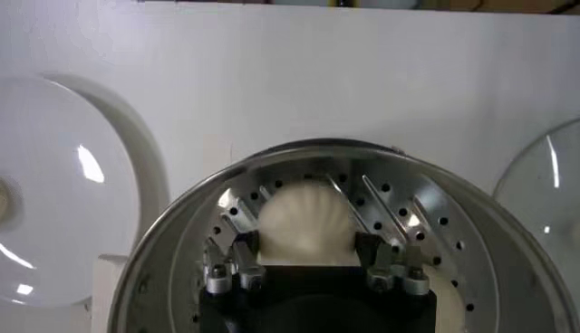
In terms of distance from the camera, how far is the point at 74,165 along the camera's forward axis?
413 mm

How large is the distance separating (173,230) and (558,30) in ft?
1.549

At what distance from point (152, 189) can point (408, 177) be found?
13.28 inches

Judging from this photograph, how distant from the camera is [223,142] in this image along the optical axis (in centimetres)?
39.6

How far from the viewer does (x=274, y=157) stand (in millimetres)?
188

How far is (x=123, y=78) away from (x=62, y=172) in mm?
162

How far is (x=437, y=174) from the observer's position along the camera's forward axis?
180 millimetres

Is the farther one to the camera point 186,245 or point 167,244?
point 186,245

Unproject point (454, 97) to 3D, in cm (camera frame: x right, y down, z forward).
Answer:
(20.0, -8.8, 36.7)

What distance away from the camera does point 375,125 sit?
37.8 cm

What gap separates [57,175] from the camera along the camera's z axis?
417 mm

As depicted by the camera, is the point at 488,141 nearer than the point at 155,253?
No

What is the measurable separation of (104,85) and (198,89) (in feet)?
0.429

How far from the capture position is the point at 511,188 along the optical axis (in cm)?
37.4

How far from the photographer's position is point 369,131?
379mm

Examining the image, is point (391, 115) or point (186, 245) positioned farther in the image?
point (391, 115)

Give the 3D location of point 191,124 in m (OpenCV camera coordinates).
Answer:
(-0.136, -0.058, 0.396)
